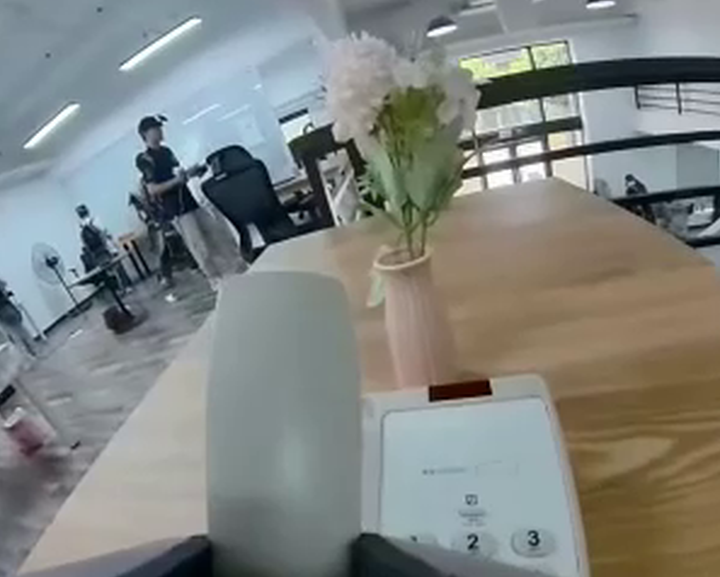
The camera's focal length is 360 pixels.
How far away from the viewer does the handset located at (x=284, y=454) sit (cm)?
9 centimeters
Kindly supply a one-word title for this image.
Telephone
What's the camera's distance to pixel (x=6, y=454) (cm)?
177 centimeters
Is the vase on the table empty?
No, it is not.
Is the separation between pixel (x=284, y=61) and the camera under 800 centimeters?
yes
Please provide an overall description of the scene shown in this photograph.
A gripper holds a grey telephone handset beside a white telephone base with numbered keys on a wooden table. A pink vase of pale flowers stands behind the telephone. In the background is a bright, office-like room with several people, an office chair and a standing fan.
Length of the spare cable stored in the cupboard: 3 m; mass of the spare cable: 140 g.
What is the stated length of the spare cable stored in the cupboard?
The stated length of the spare cable is 3 m.
